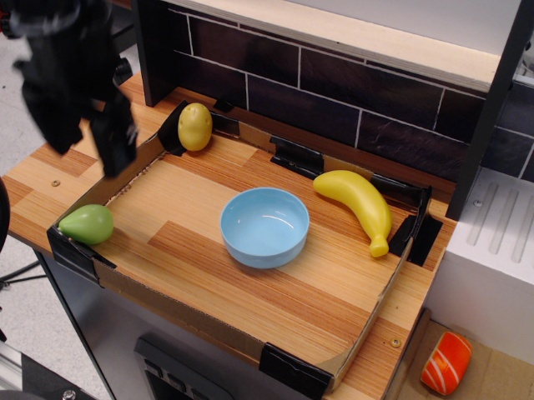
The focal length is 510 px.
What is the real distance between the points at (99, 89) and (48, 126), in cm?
6.7
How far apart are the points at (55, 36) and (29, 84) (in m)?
0.077
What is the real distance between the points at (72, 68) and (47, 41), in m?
0.023
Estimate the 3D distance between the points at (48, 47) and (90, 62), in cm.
3.0
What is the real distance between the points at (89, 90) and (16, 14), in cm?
5.9
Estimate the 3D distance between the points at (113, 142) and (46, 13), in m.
0.086
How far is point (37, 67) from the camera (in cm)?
32.1
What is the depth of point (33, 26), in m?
0.292
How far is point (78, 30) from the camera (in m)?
0.307
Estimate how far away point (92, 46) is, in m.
0.321
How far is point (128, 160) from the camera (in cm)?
36.9
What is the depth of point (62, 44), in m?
0.301
